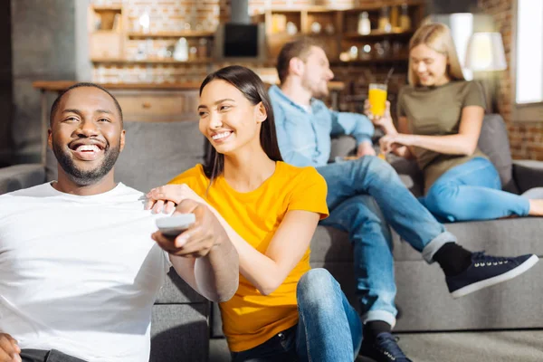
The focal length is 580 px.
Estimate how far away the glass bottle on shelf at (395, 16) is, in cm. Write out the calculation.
Opposite edges: (394, 5), (393, 30)
Physical size ≈ 29.8 cm
Apparent size = sqrt((394 - 393)^2 + (30 - 5)^2) = 25 px
Depth = focal length * physical size / apparent size = 580 * 29.8 / 25 = 691.4 cm
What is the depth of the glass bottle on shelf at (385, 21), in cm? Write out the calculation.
Opposite edges: (385, 6), (385, 32)
Physical size ≈ 30.9 cm
Apparent size = 32 - 6 = 26 px
Depth = focal length * physical size / apparent size = 580 * 30.9 / 26 = 689.3 cm
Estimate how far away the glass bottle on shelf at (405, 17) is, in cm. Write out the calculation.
Opposite edges: (405, 3), (404, 30)
Physical size ≈ 31.9 cm
Apparent size = sqrt((405 - 404)^2 + (30 - 3)^2) = 27 px
Depth = focal length * physical size / apparent size = 580 * 31.9 / 27 = 685.3 cm
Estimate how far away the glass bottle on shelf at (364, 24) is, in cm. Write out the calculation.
Opposite edges: (364, 11), (364, 35)
Physical size ≈ 28.8 cm
Apparent size = 35 - 11 = 24 px
Depth = focal length * physical size / apparent size = 580 * 28.8 / 24 = 696.0 cm
